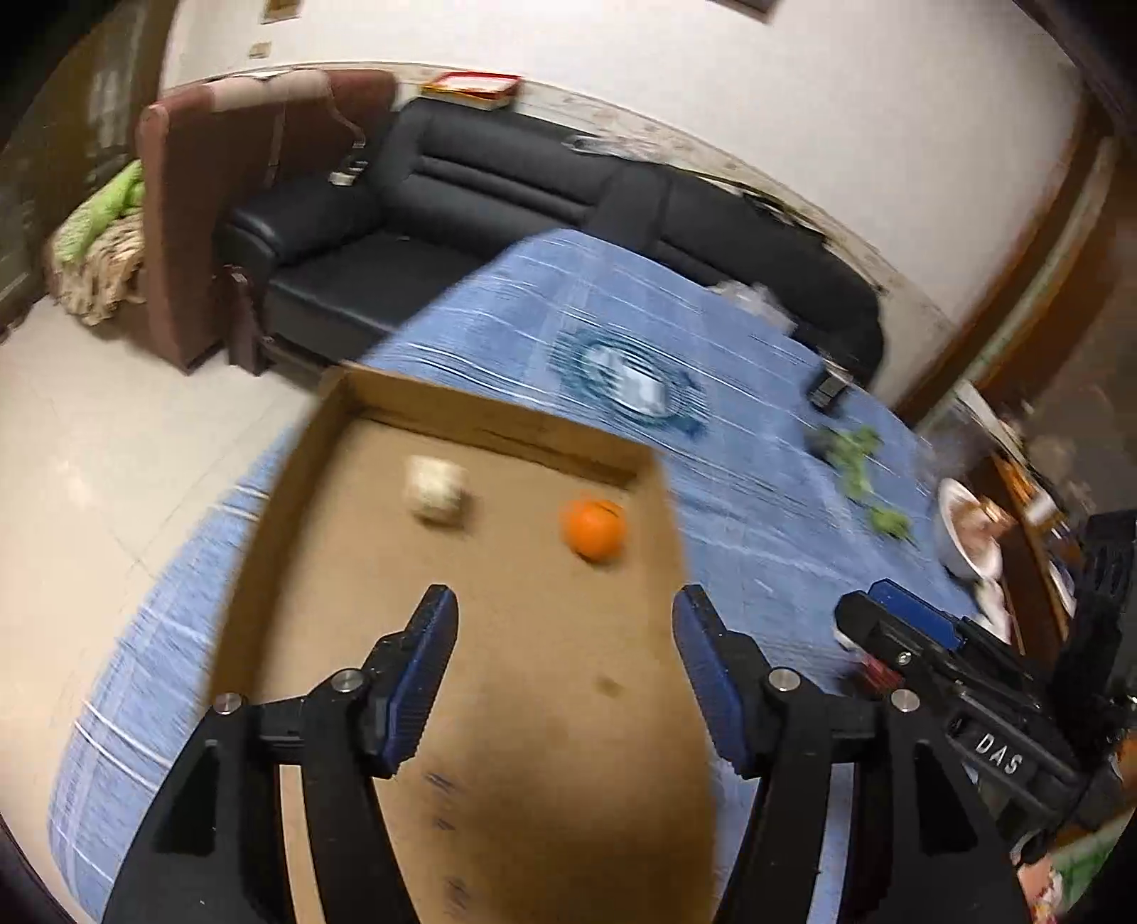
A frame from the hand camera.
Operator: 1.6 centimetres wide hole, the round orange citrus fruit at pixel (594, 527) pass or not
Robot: no
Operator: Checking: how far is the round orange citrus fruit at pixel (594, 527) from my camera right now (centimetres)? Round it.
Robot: approx. 23 centimetres
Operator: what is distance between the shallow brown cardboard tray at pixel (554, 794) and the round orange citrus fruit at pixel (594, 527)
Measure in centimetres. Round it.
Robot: approx. 14 centimetres
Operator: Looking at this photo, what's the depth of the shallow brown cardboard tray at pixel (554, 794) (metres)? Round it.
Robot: approx. 0.16 metres
